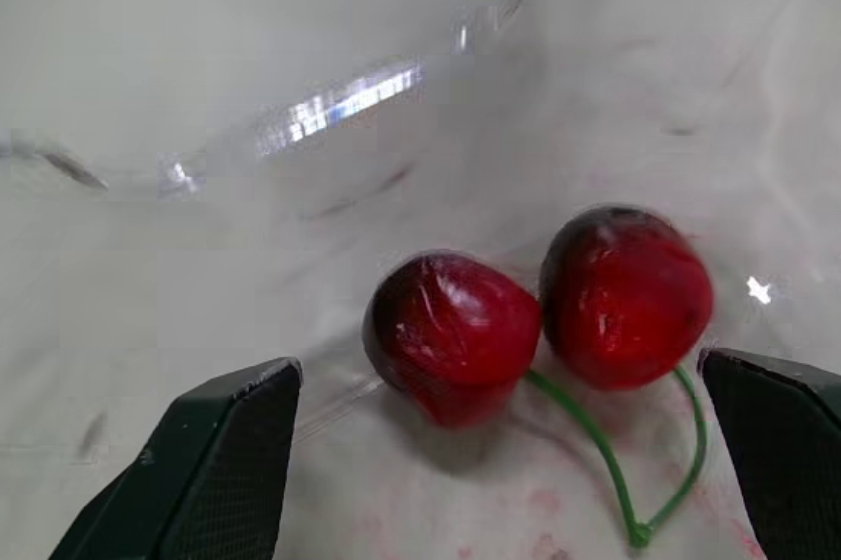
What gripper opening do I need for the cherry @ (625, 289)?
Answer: To fit around the cherry @ (625, 289), the fingers should spread 3.1 centimetres.
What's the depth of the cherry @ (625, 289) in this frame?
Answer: Along the camera's viewing axis, the cherry @ (625, 289) is 10.1 centimetres out.
